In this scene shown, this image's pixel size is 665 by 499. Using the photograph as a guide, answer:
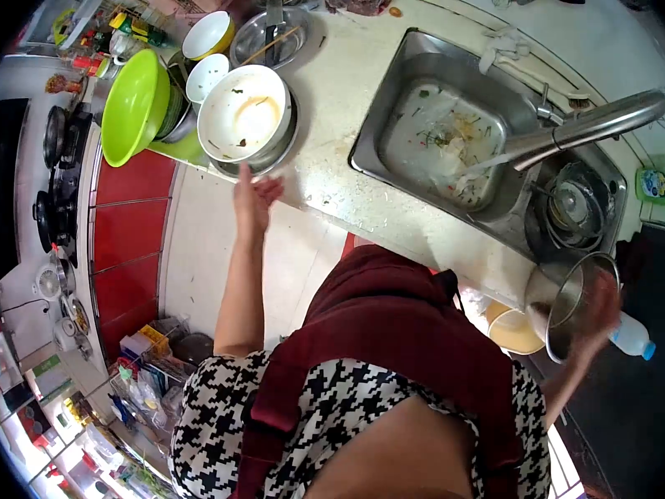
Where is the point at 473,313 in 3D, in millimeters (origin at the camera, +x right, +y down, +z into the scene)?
(641, 293, 1012)

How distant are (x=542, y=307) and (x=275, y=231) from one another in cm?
125.2

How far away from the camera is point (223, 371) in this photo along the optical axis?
0.194 metres

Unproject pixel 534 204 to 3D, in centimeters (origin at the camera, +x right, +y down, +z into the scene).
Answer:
(49.3, -11.3, 47.4)

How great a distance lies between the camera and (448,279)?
0.372m

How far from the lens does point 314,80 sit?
1.452 feet

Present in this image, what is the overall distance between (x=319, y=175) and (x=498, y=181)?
48.6cm

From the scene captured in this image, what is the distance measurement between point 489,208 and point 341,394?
623 mm

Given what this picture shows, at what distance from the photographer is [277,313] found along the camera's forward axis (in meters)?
1.615

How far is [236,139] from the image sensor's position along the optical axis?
486 millimetres

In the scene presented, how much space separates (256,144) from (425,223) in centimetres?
37.9

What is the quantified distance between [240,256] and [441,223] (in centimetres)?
36.2

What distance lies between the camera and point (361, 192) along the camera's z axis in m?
0.475

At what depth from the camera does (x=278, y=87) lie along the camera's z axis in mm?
445

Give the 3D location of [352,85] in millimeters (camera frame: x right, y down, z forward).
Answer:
(36, -325, 430)

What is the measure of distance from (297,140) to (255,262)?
0.853 ft

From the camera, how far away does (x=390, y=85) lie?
45.7 cm

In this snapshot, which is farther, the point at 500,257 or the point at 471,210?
the point at 471,210

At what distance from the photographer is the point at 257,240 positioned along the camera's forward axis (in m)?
0.389
